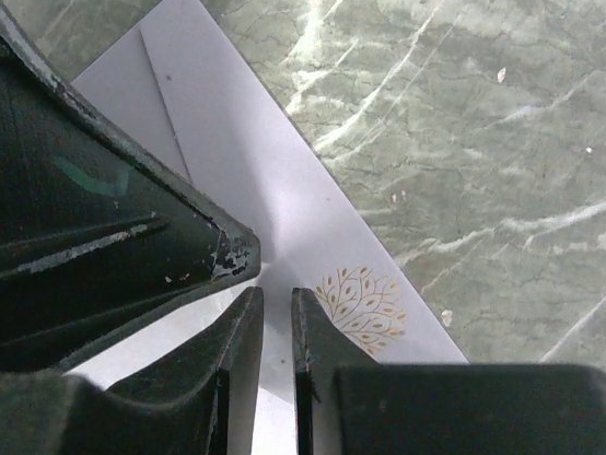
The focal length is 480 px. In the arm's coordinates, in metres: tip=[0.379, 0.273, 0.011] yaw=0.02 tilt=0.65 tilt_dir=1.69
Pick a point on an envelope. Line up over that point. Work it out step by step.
Envelope: pixel (173, 85)
Spot straight below the gripper: (279, 293)
Error right in the picture: about -0.031 m
Error up in the picture: about 0.065 m
Picture right, in the arm's axes = (cos(yaw), sin(yaw)) = (cos(0.02), sin(0.02)) = (1.000, 0.020)
Picture up, in the arm's axes = (-sin(yaw), cos(yaw)) = (-0.020, 1.000)
Move = error right * picture right + error up * picture up = -0.031 * (1.000, 0.020) + 0.065 * (-0.020, 1.000) = (-0.032, 0.064) m
New position = tip + move = (0.379, 0.273) + (-0.032, 0.064) = (0.347, 0.337) m
Distance to move = sqrt((-0.032)^2 + 0.064^2) = 0.072 m
Lined up already (within 0.02 m)? 0.072 >= 0.02, so no
